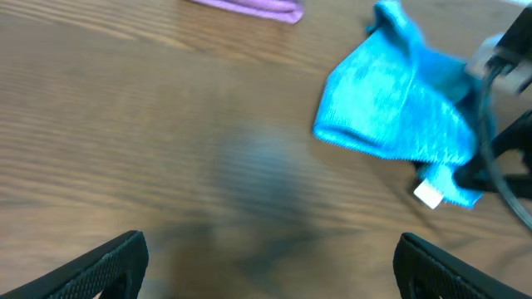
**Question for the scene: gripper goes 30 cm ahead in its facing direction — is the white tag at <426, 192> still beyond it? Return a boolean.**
false

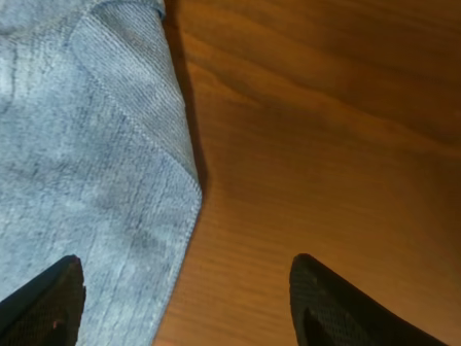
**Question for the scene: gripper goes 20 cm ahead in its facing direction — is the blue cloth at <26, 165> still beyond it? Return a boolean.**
false

